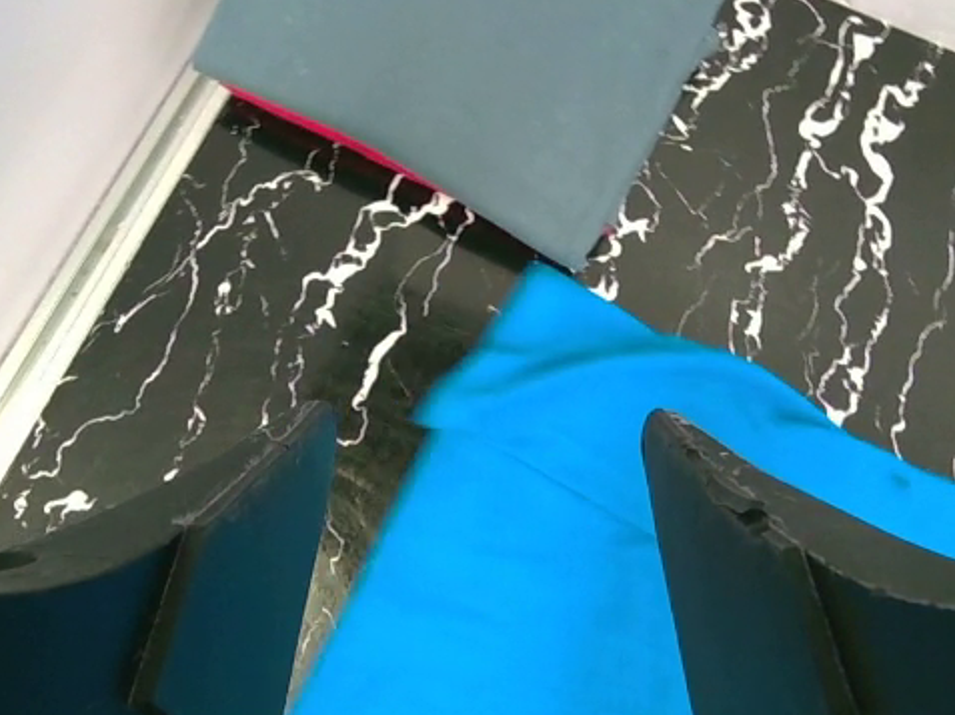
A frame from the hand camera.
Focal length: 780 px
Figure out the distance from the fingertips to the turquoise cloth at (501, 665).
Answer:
277 mm
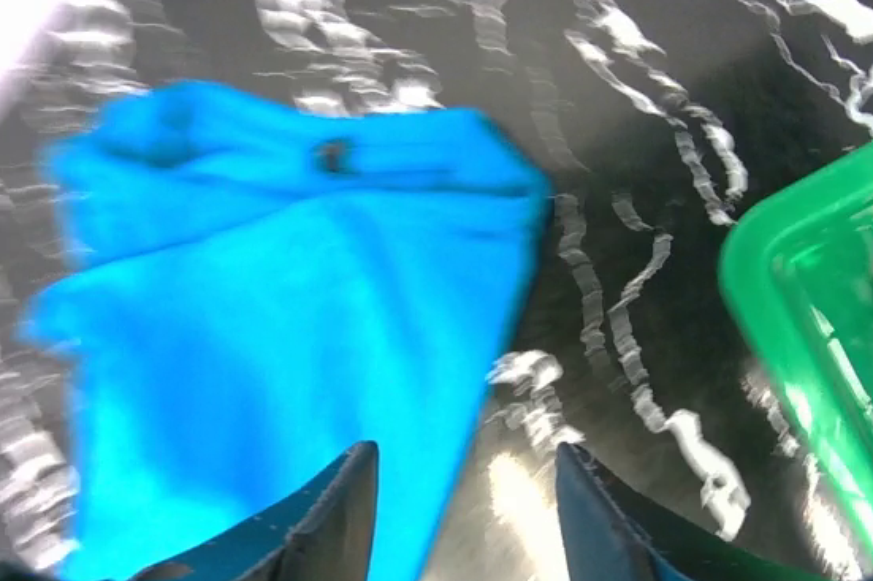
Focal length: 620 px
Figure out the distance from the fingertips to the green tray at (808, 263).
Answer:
149 mm
